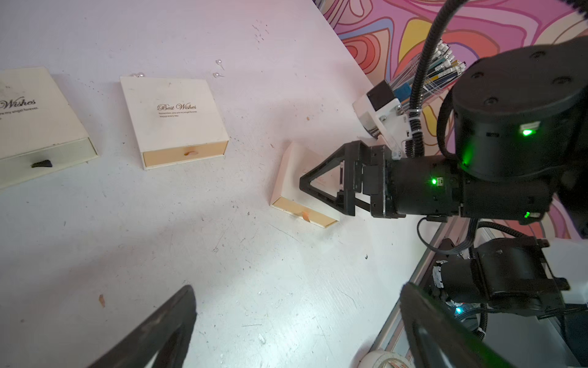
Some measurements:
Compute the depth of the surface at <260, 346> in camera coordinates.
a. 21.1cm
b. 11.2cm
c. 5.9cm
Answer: a
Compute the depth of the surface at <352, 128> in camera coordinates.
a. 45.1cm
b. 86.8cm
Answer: a
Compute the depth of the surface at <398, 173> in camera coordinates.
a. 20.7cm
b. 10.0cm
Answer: a
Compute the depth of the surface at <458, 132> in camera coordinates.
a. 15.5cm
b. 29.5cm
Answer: a
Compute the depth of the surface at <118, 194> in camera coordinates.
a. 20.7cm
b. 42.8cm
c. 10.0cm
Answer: a
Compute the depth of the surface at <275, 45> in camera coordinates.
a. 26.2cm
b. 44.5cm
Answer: b
